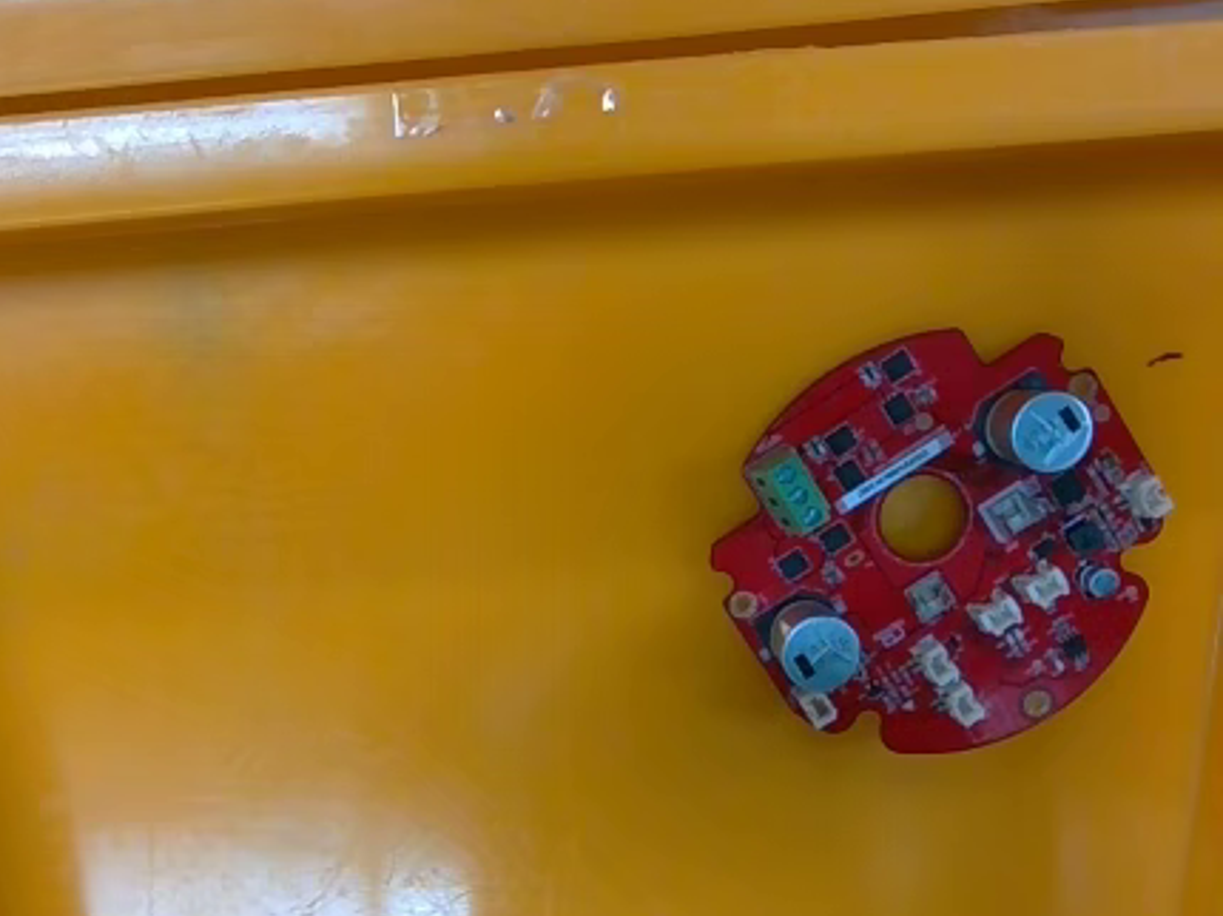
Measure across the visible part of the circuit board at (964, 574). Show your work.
Actual span ~ 9.1 cm
Edges: (830, 373), (1055, 711)
Span in pixels = sqrt((1055 - 830)**2 + (711 - 373)**2) = 406 px
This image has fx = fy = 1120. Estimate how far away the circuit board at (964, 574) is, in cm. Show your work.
Depth = focal length * actual span / span in pixels = 1120 * 9.1 / 406 = 25.1 cm
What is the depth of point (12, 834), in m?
0.260
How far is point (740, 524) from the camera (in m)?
0.245
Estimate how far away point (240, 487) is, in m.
0.237
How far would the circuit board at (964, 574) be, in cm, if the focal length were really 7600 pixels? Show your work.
Depth = focal length * actual span / span in pixels = 7600 * 9.1 / 406 = 170.3 cm
